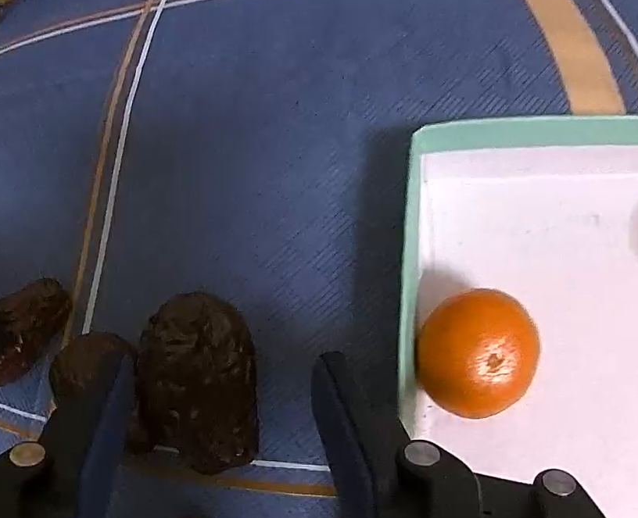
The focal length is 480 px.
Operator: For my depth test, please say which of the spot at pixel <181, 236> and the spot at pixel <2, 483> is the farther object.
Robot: the spot at pixel <181, 236>
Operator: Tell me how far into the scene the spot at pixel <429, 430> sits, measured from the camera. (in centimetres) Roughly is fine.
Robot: approximately 14 cm
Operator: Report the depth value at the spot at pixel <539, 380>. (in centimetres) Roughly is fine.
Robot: approximately 14 cm
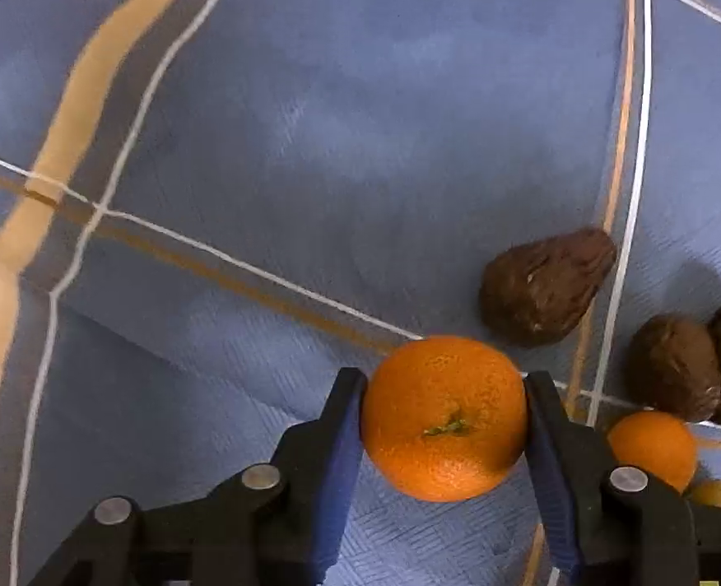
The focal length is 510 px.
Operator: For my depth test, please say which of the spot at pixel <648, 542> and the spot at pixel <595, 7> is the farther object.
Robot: the spot at pixel <595, 7>
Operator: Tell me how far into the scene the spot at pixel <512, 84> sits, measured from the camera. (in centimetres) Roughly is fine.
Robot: approximately 19 cm
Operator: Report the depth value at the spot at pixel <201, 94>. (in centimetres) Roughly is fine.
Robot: approximately 19 cm
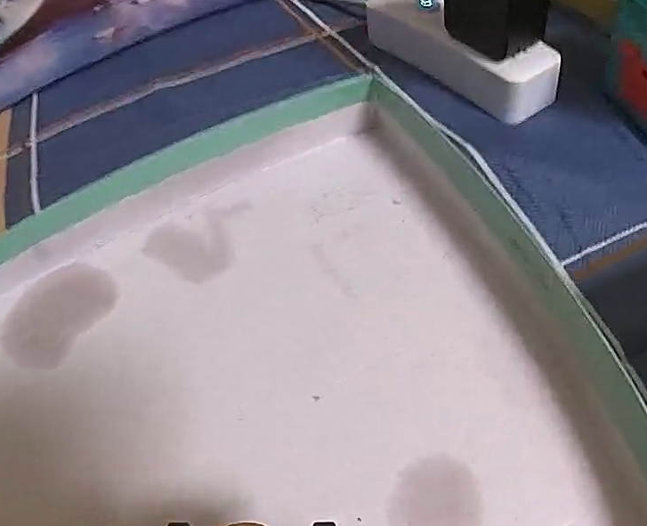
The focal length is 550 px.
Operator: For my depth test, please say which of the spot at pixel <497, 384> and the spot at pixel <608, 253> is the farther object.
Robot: the spot at pixel <608, 253>
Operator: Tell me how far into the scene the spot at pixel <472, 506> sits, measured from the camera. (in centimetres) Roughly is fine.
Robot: approximately 16 cm
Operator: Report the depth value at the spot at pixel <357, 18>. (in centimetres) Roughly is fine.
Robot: approximately 35 cm
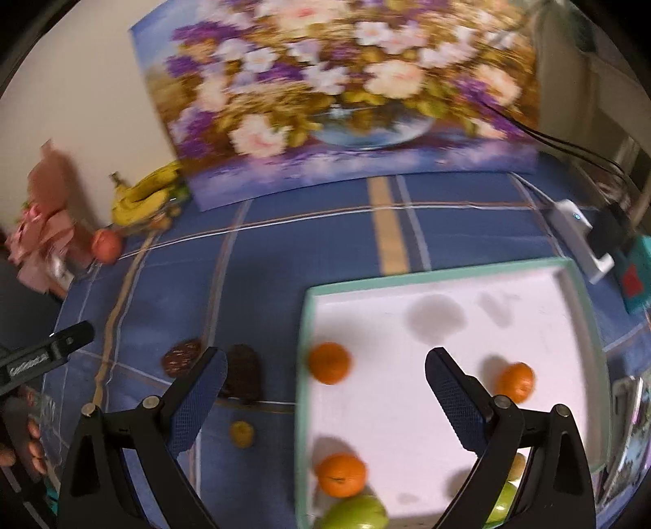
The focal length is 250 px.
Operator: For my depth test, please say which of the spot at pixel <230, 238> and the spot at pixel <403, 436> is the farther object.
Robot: the spot at pixel <230, 238>
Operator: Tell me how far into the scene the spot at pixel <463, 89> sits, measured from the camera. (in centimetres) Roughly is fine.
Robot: approximately 22 cm
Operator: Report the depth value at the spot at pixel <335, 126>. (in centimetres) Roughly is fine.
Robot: approximately 29 cm
